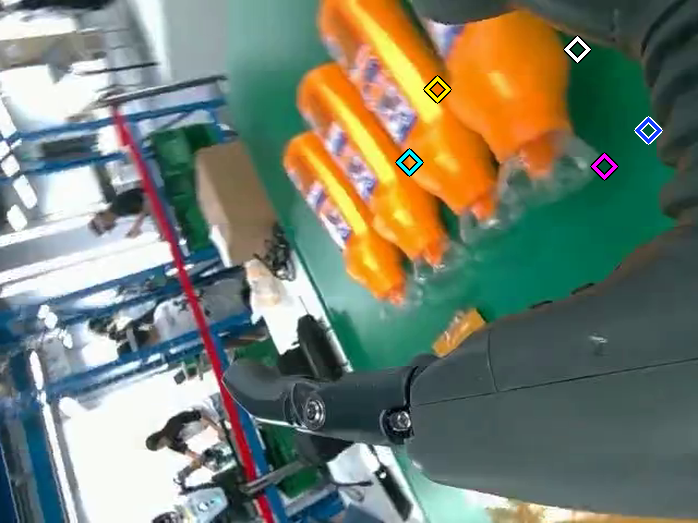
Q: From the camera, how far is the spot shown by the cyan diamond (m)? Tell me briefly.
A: The depth is 0.410 metres.
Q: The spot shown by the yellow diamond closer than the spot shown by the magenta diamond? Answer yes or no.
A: no
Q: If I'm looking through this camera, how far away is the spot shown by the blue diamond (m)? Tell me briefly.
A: The spot shown by the blue diamond sits about 0.293 metres away.
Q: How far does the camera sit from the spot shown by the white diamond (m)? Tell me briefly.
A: 0.315 metres from the camera.
